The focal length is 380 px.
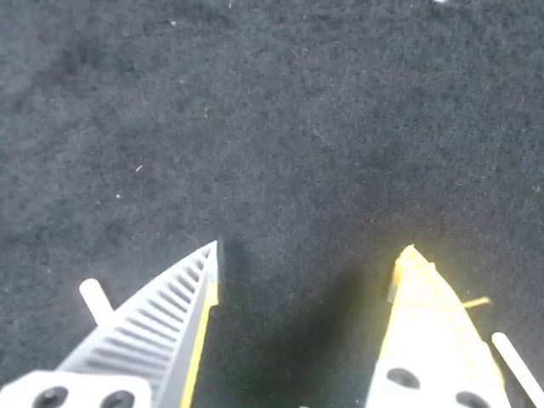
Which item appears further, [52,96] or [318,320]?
[318,320]

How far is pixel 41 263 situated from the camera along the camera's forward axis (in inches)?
5.11

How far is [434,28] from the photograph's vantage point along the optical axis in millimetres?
147

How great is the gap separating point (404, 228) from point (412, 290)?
0.056 meters

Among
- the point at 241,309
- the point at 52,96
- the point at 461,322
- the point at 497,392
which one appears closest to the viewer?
the point at 497,392

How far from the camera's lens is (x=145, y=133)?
5.17 inches

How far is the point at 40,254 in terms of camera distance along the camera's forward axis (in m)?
0.129

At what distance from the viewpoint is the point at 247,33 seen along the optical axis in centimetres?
13.4

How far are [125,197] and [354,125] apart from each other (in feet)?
0.286

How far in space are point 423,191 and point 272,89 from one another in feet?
0.239

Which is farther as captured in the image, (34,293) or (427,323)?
(34,293)

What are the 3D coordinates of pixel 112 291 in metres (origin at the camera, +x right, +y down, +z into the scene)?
(-0.056, 0.031, 0.135)

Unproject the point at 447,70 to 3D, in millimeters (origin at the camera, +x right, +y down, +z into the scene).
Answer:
(69, -52, 150)

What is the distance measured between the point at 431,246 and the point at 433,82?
0.215ft

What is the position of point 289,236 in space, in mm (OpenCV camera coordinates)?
(7, 12, 146)

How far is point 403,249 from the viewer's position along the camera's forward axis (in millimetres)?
156

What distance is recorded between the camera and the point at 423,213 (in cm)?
15.6

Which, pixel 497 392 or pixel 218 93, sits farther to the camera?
pixel 218 93

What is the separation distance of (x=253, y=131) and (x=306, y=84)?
0.085ft

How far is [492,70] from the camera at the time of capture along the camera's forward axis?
0.505 feet

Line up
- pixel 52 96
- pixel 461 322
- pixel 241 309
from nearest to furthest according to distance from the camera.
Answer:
pixel 461 322, pixel 52 96, pixel 241 309

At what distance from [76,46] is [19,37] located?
1.7cm

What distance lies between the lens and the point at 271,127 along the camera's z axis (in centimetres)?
14.0
